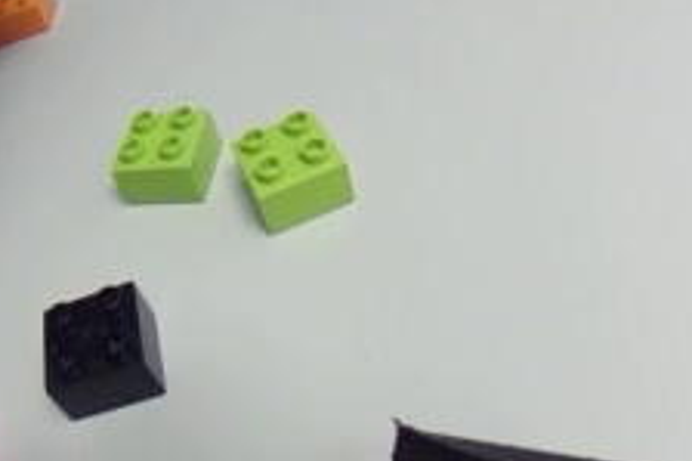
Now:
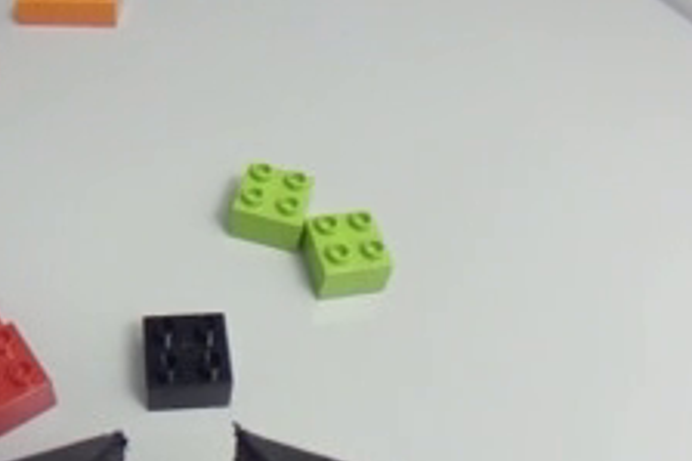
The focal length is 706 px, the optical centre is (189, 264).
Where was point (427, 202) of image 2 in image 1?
[403, 83]
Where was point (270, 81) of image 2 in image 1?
[208, 23]
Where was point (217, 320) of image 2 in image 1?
[124, 291]
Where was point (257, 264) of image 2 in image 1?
[189, 217]
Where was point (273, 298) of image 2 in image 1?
[214, 248]
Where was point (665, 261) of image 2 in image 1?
out of view
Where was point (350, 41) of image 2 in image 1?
out of view
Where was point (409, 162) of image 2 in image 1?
[375, 48]
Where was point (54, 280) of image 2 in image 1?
out of view
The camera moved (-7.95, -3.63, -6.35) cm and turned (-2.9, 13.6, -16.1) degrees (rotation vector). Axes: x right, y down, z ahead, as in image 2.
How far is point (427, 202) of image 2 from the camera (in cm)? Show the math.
Match in image 1: (403, 83)
Lens distortion: too large to triangulate
Estimated depth ≈ 33.7 cm
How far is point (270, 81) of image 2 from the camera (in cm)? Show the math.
Match in image 1: (208, 23)
Lens distortion: too large to triangulate
Estimated depth ≈ 39.2 cm
